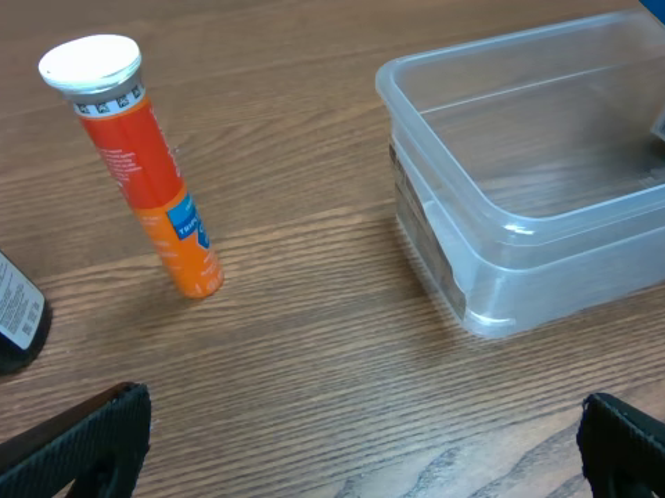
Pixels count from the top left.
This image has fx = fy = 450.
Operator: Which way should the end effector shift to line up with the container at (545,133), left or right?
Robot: The answer is right.
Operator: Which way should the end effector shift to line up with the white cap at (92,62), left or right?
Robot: The answer is left.
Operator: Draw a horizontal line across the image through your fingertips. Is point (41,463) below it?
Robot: Yes.
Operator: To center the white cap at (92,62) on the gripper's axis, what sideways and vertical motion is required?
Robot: You'd move 96 millimetres to the left and 62 millimetres up.
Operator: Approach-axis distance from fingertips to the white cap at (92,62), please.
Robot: 101 millimetres more.
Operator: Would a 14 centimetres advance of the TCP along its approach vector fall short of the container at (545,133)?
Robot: yes
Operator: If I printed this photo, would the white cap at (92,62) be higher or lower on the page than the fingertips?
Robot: The white cap at (92,62) is higher in the photo.
